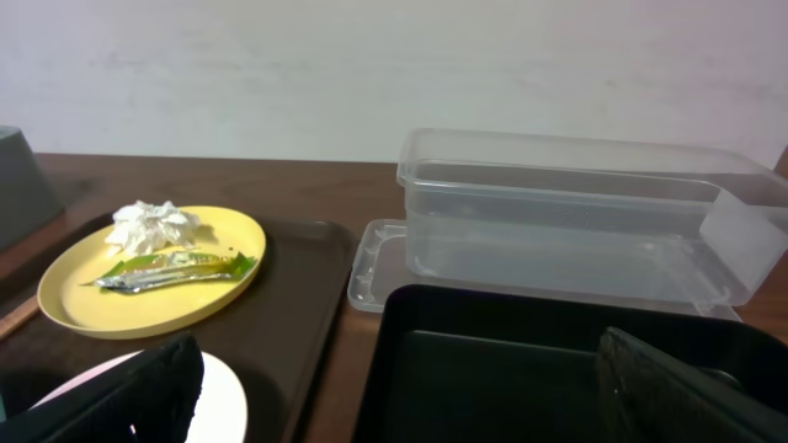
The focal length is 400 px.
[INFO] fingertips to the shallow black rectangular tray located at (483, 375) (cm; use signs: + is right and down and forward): [6.5, 14.9, 14.1]
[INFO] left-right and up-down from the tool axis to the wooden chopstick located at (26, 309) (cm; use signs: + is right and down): [-29.9, 13.0]
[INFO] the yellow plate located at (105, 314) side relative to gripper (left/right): left
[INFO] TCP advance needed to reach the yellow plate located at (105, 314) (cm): 18.8
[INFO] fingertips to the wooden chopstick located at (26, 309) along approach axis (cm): 19.0
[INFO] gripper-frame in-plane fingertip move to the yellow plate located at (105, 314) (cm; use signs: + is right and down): [-23.4, 13.3]
